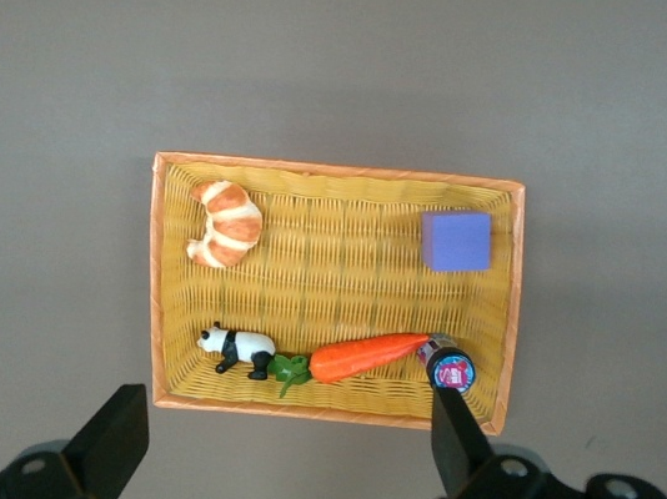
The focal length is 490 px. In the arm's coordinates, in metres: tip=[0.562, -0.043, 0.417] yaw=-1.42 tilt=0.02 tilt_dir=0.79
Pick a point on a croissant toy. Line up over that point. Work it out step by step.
Croissant toy: pixel (234, 221)
Spot straight below the gripper: (315, 258)
Gap right in the picture ~ -0.087 m
Gap up in the picture ~ 0.049 m
Picture right, in the arm's axes = (cos(yaw), sin(yaw)) = (cos(-1.42), sin(-1.42)) = (0.150, -0.989)
Picture up, in the arm's axes = (-sin(yaw), cos(yaw)) = (0.989, 0.150)
Move = gap right * picture right + gap up * picture up = -0.087 * (0.150, -0.989) + 0.049 * (0.989, 0.150) = (0.035, 0.093) m
Goal = tip + move = (0.562, -0.043) + (0.035, 0.093) = (0.597, 0.050) m
Distance to move = sqrt(0.035**2 + 0.093**2) = 0.099 m
Already lined up (within 0.02 m)? 0.099 >= 0.02, so no
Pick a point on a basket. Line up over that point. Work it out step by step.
Basket: pixel (334, 271)
Spot straight below the gripper: (315, 258)
Gap right in the picture ~ 0.022 m
Gap up in the picture ~ -0.015 m
Picture right, in the arm's axes = (cos(yaw), sin(yaw)) = (cos(-1.42), sin(-1.42)) = (0.150, -0.989)
Picture up, in the arm's axes = (-sin(yaw), cos(yaw)) = (0.989, 0.150)
Move = gap right * picture right + gap up * picture up = 0.022 * (0.150, -0.989) + (-0.015) * (0.989, 0.150) = (-0.012, -0.024) m
Goal = tip + move = (0.562, -0.043) + (-0.012, -0.024) = (0.550, -0.067) m
Distance to move = sqrt((-0.012)**2 + (-0.024)**2) = 0.027 m
Already lined up (within 0.02 m)? 0.027 >= 0.02, so no
